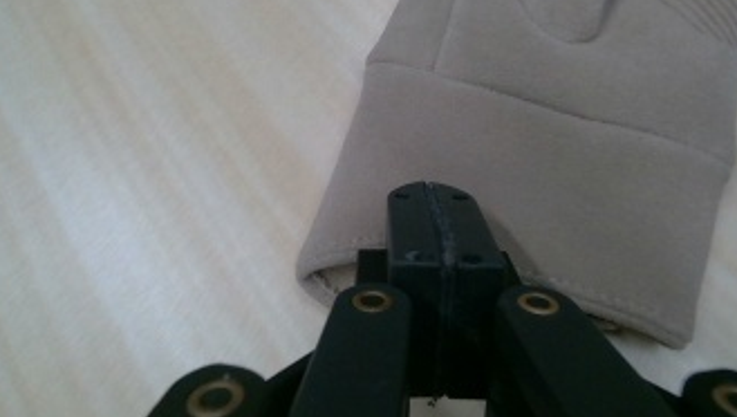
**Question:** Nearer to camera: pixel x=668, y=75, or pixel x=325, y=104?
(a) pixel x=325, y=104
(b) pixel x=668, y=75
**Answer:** (b)

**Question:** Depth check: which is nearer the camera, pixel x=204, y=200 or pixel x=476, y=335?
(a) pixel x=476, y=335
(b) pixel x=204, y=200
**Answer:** (a)

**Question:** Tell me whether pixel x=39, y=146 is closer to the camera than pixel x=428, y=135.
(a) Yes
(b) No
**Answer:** (b)

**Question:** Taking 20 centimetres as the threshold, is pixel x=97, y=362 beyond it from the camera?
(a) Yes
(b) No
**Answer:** (b)

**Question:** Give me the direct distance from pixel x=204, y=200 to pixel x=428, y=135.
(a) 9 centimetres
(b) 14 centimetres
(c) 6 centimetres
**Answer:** (c)

